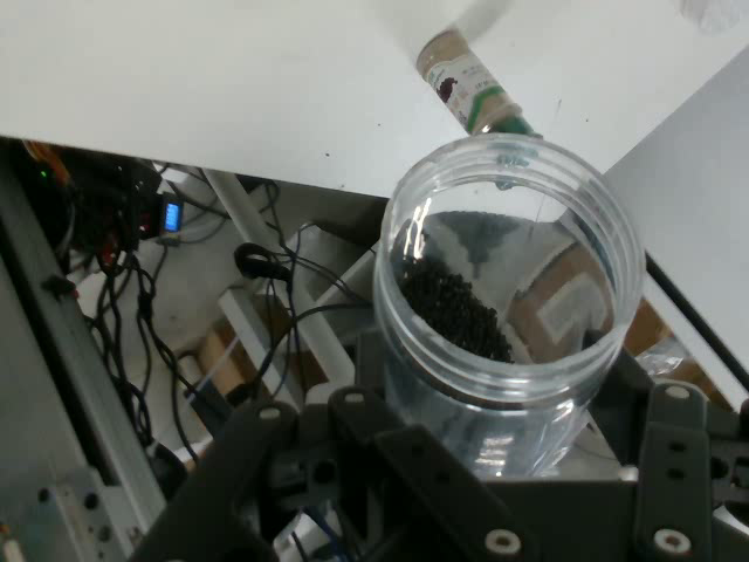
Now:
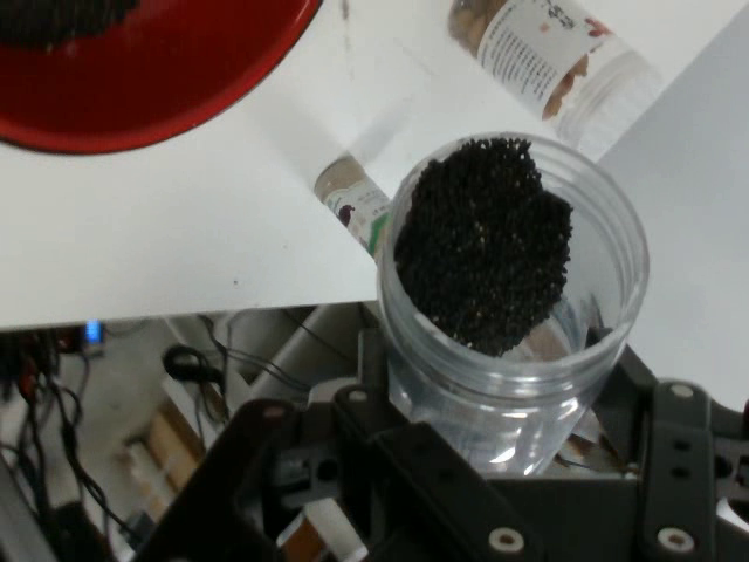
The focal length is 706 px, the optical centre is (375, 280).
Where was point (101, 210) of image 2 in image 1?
[218, 40]
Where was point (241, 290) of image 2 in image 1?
[330, 165]
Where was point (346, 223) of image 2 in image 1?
[447, 97]
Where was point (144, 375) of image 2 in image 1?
[204, 289]
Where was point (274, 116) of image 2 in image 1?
out of view
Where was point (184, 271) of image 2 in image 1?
[282, 129]
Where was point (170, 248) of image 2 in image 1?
[273, 100]
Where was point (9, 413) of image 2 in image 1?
[88, 280]
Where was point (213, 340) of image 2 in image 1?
[283, 246]
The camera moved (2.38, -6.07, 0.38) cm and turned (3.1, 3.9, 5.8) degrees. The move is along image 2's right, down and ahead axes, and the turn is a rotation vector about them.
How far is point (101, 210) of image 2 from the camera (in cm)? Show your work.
Same point in image 1: (218, 40)
Lens distortion: small
With the camera's turn undone = (218, 40) rotated by (-3.1, -3.9, -5.8) degrees = (148, 97)
Disparity in y = 97 − 210 = -113 px
Pixels from centre = 97 − 280 = -183 px
Depth = (focal length × move down − pixels from centre × move ahead) / disparity = (706 × (-6.07) − (-183) × 0.38) / (-113) = (-4285.42 − (-69.54)) / (-113) = -4215.88 / (-113) = 37.3 cm
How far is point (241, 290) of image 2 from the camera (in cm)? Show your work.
Same point in image 1: (330, 165)
Lens distortion: small
With the camera's turn undone = (330, 165) rotated by (-3.1, -3.9, -5.8) degrees = (273, 211)
Disparity in y = 211 − 290 = -79 px
Pixels from centre = 211 − 280 = -69 px
Depth = (focal length × move down − pixels from centre × move ahead) / disparity = (706 × (-6.07) − (-69) × 0.38) / (-79) = (-4285.42 − (-26.22)) / (-79) = -4259.2 / (-79) = 53.9 cm
